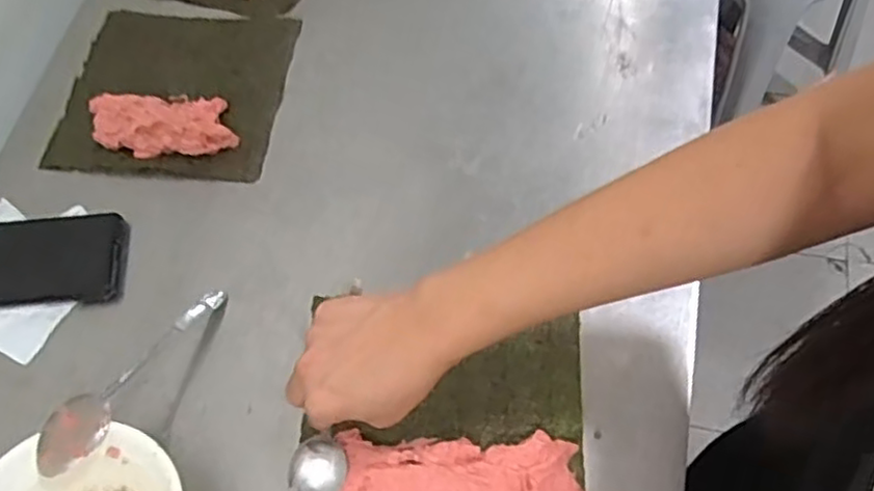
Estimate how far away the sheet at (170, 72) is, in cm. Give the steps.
Opposite edges: (40, 166), (299, 22)
Actual size ≈ 26.4 cm
Size in pixels = sqrt((299 - 40)^2 + (166 - 22)^2) = 296 px
Focal length ≈ 710 px
Depth = focal length * actual size / size in pixels = 710 * 26.4 / 296 = 63.3 cm
